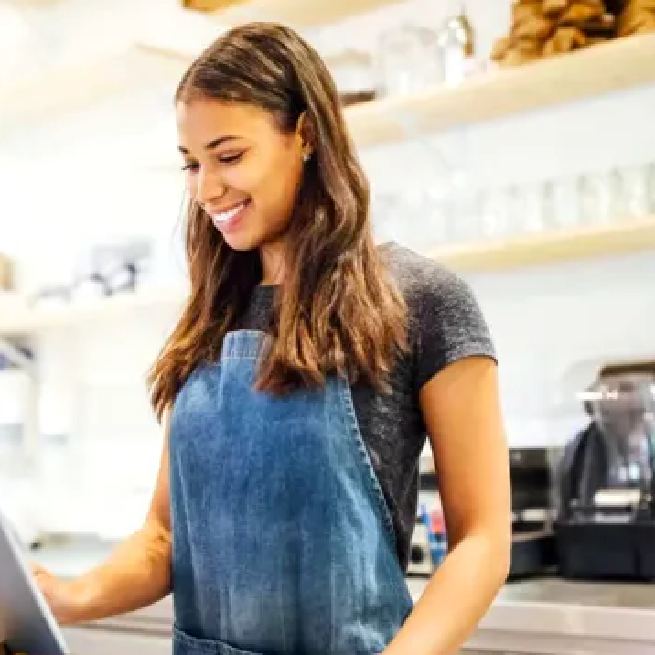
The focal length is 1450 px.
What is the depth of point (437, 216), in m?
2.963
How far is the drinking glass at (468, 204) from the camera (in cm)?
293.8
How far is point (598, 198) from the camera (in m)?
2.725
